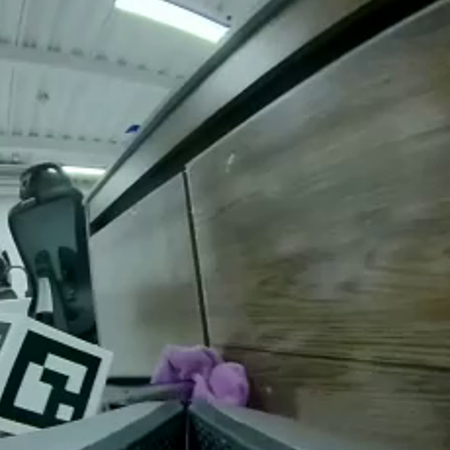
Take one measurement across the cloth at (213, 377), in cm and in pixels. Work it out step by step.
Actual span ≈ 8.9 cm
Endpoints: (160, 357), (248, 391)
Apparent span = sqrt((248 - 160)^2 + (391 - 357)^2) = 94 px
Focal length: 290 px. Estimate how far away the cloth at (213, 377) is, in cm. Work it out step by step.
Distance from the camera = focal length * actual span / apparent span = 290 * 8.9 / 94 = 27.5 cm
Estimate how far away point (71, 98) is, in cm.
319.5
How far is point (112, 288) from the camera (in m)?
0.531
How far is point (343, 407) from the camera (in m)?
0.181
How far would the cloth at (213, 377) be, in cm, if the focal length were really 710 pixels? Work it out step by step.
Distance from the camera = focal length * actual span / apparent span = 710 * 8.9 / 94 = 67.2 cm
